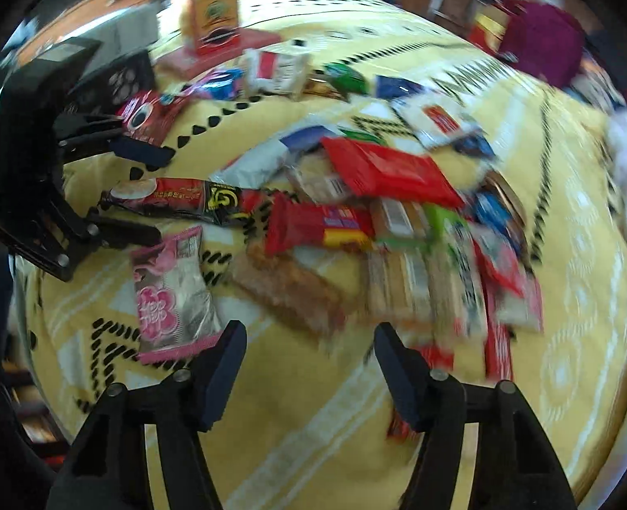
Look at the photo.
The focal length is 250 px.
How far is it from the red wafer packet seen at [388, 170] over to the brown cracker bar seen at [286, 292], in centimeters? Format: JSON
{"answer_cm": 10.2}
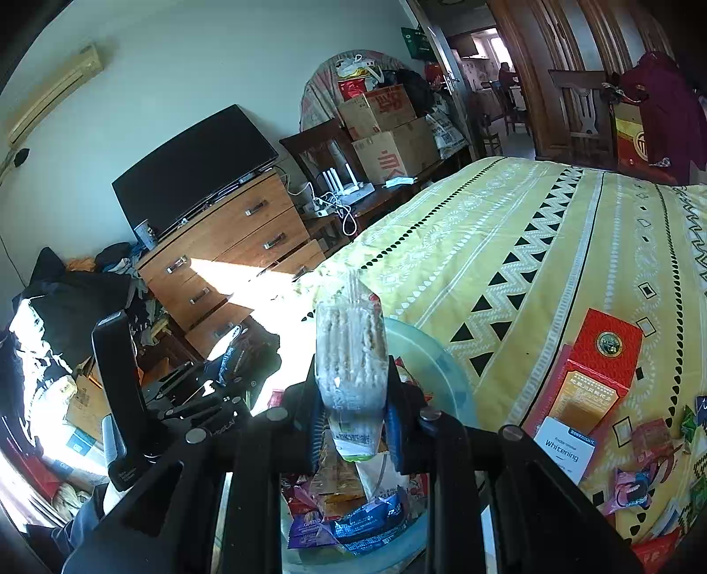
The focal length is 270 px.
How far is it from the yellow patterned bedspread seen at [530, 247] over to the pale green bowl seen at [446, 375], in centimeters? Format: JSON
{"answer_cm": 42.2}
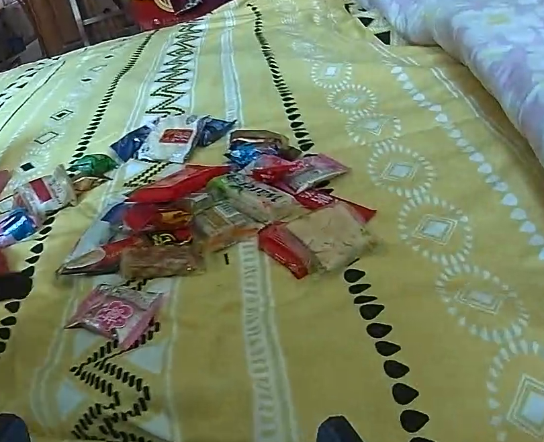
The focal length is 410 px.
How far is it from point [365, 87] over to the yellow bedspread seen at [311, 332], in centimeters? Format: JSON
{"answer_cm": 44.9}
